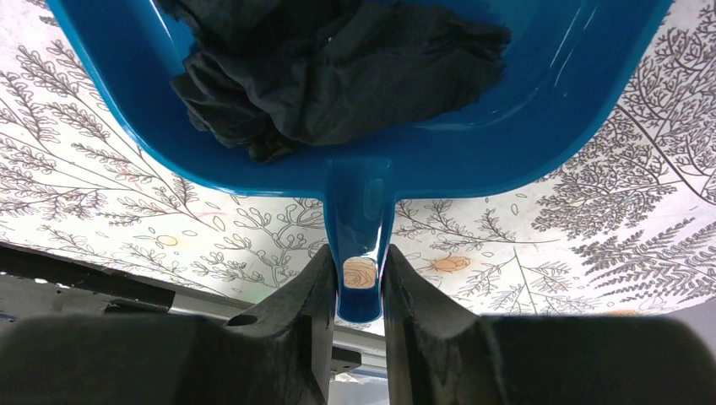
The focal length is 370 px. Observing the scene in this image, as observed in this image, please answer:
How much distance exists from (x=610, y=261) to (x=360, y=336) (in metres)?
0.186

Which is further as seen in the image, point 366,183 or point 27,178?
point 27,178

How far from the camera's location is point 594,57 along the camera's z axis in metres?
0.083

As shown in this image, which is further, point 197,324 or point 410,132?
point 410,132

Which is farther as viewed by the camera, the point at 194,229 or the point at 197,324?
the point at 194,229

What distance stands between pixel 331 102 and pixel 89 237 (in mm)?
147

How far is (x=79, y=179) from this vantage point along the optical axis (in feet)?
0.449

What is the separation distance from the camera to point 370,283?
134 millimetres

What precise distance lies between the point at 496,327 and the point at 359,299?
0.109m

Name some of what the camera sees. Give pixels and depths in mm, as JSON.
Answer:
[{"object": "dustpan", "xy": [523, 126], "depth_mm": 101}]

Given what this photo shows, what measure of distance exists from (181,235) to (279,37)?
0.383ft

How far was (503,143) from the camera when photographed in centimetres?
10.2

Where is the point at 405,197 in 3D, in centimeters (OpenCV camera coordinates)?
(1.2, -0.3, 10.1)

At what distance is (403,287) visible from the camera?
0.315 feet

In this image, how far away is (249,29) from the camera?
85 millimetres

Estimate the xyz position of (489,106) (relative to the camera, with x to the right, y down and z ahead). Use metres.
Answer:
(0.038, -0.029, 0.107)

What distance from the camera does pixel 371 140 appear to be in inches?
4.34

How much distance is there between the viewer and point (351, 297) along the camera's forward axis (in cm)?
13.9
